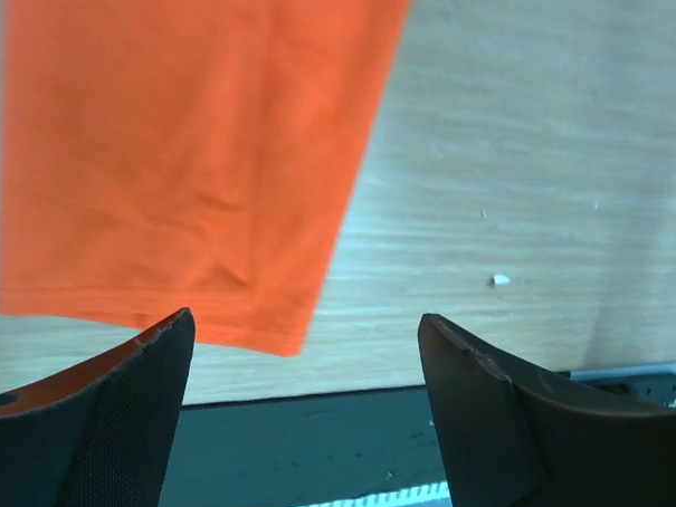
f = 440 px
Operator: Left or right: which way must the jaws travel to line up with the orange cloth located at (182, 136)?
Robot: left
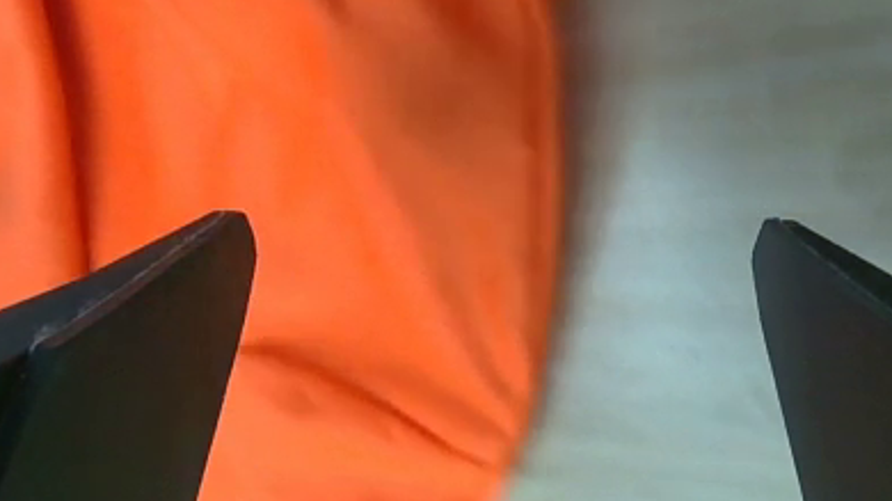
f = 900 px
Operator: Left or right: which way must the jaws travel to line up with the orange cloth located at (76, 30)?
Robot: left
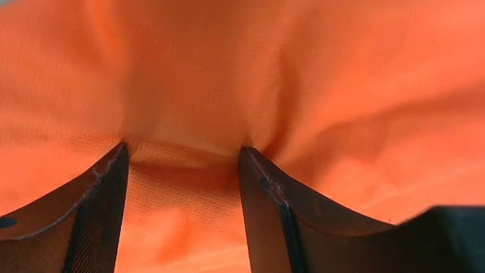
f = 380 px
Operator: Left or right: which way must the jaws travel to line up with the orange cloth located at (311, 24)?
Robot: right
